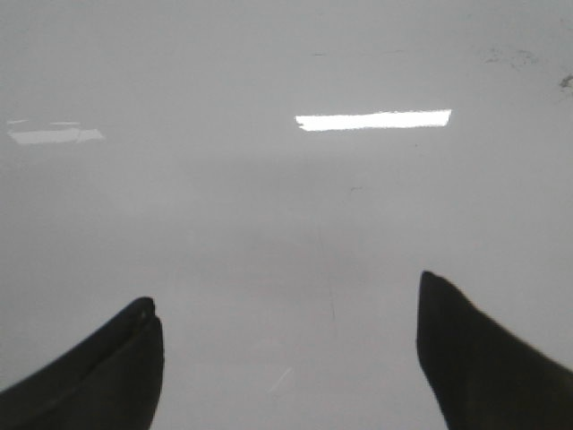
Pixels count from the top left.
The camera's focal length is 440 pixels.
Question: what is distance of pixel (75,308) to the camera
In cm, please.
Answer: 37.4

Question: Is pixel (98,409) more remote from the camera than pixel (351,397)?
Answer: No.

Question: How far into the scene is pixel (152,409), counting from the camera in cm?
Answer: 10.9

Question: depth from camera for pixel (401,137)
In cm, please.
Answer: 32.2

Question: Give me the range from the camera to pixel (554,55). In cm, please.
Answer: 30.6

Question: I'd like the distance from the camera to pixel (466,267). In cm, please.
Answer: 32.9

